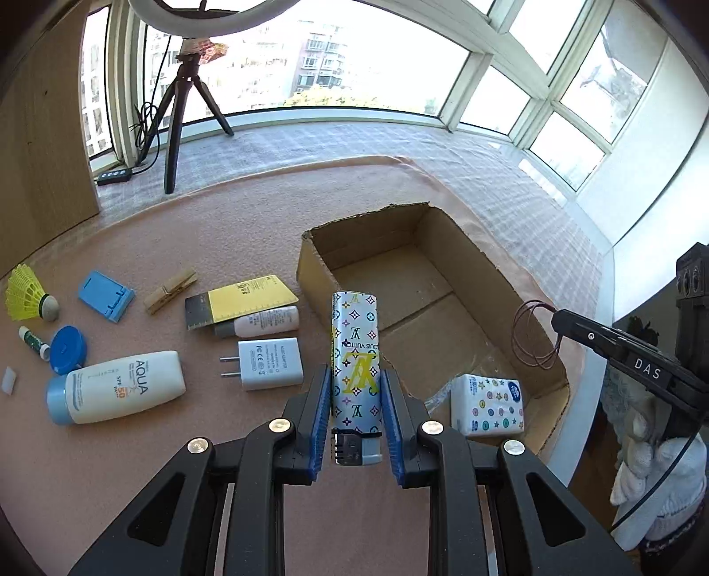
Suppose someone stood far beyond both objects, looking straight back toward the camera. Which would be farther from them, the white monogram-patterned lighter or the white plug adapter?
the white monogram-patterned lighter
If they were exactly equal in size, which would fill less of the frame: the white plug adapter or the white monogram-patterned lighter?
the white plug adapter
